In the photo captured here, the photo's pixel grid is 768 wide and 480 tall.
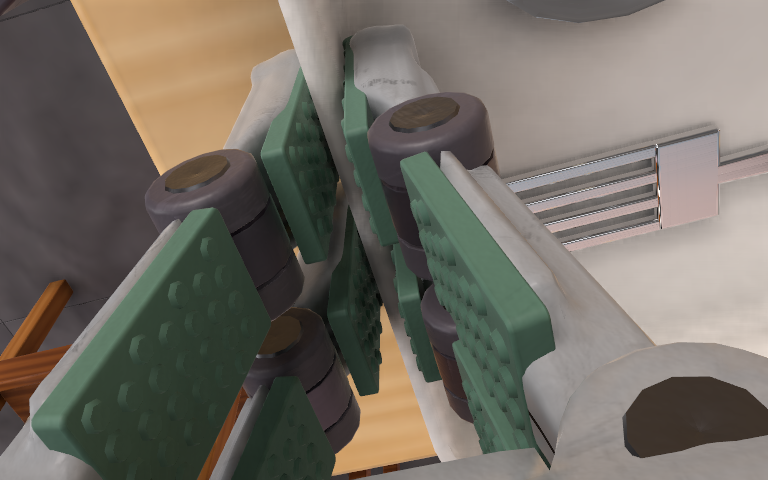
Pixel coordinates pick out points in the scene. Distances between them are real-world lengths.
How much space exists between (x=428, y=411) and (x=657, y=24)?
9.5 cm

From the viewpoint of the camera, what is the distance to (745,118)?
0.150 meters

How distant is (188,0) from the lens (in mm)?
161

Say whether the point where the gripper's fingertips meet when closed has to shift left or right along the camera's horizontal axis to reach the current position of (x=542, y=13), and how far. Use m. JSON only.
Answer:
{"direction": "right", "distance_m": 0.034}

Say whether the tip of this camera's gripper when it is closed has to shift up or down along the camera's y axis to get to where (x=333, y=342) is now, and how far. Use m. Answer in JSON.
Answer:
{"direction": "down", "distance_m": 0.028}

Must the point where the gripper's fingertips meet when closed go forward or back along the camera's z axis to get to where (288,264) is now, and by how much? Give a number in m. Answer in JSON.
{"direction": "back", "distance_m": 0.034}

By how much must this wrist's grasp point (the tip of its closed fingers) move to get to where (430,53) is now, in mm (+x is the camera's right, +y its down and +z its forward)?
(13, -29, 10)

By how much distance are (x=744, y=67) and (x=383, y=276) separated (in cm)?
9.1

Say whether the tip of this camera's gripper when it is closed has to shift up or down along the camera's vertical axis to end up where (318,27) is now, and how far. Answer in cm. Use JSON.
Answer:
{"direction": "up", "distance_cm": 2.3}

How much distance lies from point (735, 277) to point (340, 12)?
12.3 cm

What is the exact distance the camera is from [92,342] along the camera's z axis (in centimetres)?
6.5

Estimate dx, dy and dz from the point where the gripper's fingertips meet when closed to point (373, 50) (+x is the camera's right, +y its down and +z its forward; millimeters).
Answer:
(2, -23, -15)

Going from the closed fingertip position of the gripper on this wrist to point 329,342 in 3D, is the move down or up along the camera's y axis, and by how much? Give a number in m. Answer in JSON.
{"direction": "down", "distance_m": 0.026}

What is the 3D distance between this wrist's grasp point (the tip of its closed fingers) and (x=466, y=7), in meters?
0.043

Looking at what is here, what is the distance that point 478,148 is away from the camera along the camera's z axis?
0.269 feet

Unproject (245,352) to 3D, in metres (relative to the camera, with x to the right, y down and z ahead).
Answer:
(-0.017, 0.014, 0.084)

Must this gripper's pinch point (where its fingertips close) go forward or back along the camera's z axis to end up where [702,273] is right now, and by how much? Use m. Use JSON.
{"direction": "forward", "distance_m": 0.044}

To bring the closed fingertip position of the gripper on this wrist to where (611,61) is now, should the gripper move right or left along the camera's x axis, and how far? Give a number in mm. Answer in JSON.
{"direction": "right", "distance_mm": 52}

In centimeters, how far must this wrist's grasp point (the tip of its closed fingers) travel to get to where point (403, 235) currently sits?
4.0

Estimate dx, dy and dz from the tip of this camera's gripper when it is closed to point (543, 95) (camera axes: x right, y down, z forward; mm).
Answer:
(38, -22, 16)
